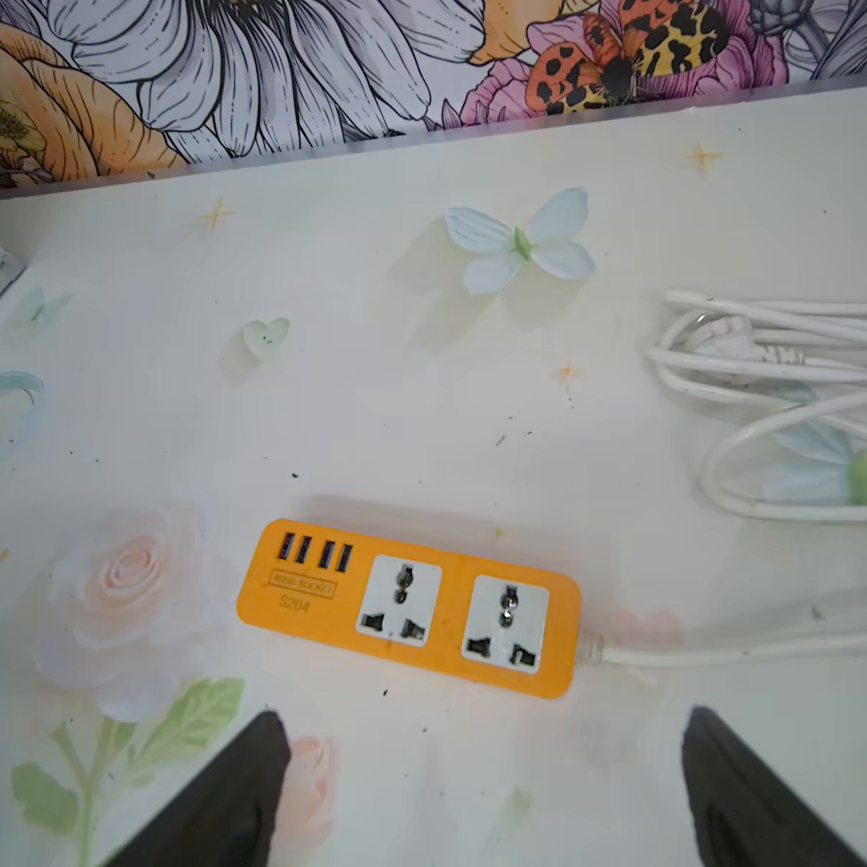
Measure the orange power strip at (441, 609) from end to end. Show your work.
True size: about 15.8 cm
Edges: (251, 563), (577, 642)
Apparent size = sqrt((577 - 251)^2 + (642 - 563)^2) = 335 px
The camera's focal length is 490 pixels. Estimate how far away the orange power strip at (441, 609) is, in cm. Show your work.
Distance from the camera = focal length * true size / apparent size = 490 * 15.8 / 335 = 23.1 cm
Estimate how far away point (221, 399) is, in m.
0.321
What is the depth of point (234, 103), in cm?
41.6
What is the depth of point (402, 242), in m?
0.358
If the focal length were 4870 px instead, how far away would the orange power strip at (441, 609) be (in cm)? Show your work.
Distance from the camera = focal length * true size / apparent size = 4870 * 15.8 / 335 = 229.7 cm
